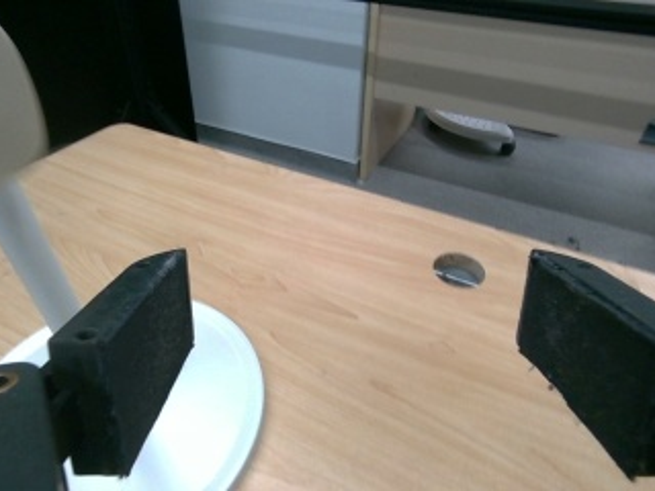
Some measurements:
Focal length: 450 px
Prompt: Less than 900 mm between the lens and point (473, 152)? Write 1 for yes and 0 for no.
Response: 0

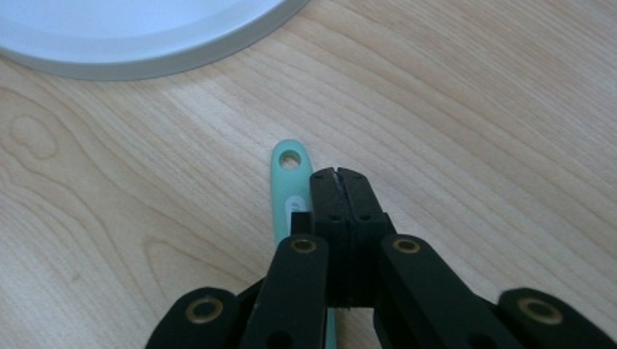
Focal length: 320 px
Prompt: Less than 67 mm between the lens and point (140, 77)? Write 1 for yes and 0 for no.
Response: 0

